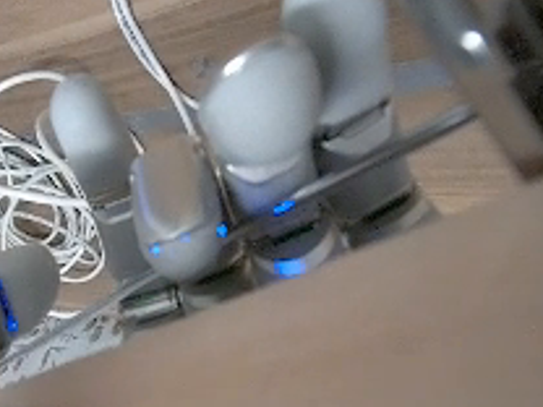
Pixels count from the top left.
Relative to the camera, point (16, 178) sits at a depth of 21.8 inches.
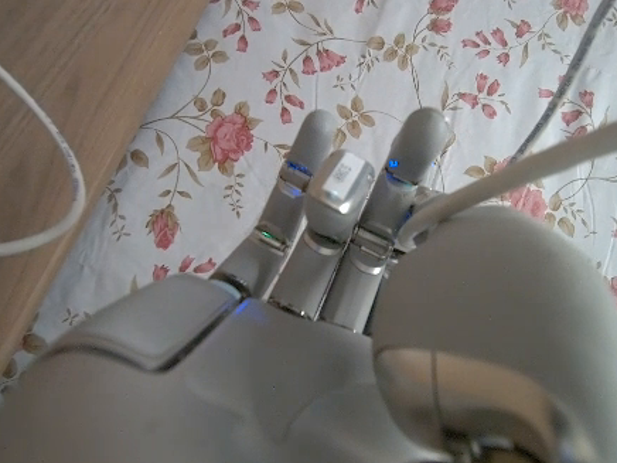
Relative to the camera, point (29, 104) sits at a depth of 10.9 inches.
